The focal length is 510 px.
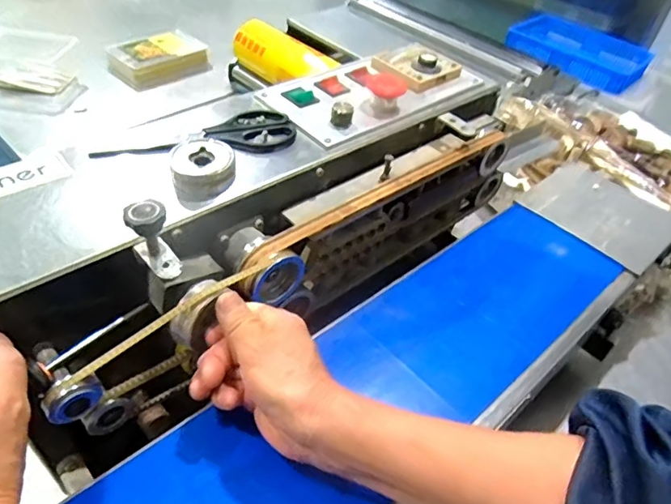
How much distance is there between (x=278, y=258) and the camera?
1.240 feet

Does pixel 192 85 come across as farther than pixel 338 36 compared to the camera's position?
No

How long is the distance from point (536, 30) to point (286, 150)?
2.595 metres

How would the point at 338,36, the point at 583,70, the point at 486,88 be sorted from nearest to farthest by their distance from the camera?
the point at 486,88 < the point at 338,36 < the point at 583,70

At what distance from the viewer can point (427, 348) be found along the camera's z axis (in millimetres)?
435

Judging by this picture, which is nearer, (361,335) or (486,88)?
(361,335)

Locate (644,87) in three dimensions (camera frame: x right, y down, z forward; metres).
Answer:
(1.392, -0.742, 2.277)

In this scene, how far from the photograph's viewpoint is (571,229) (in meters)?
0.573

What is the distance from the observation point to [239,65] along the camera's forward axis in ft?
3.301

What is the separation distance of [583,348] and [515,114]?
14.75 inches

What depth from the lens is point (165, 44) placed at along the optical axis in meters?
1.086

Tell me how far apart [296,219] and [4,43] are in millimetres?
866

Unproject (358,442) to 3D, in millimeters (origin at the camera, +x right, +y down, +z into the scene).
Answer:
(13, 108, 287)

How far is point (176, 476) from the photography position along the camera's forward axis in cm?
33.6

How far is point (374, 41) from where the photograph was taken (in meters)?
1.101

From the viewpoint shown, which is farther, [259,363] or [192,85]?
[192,85]

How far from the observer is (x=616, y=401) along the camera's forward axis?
0.279 m

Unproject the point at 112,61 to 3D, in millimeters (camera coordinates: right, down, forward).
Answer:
(-442, -375, 998)

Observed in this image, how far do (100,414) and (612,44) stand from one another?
280.1 centimetres

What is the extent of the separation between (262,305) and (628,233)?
449 mm

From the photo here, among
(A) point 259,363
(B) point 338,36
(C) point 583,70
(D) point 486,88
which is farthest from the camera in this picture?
(C) point 583,70

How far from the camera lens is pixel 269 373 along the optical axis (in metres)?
0.307

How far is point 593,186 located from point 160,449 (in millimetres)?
570
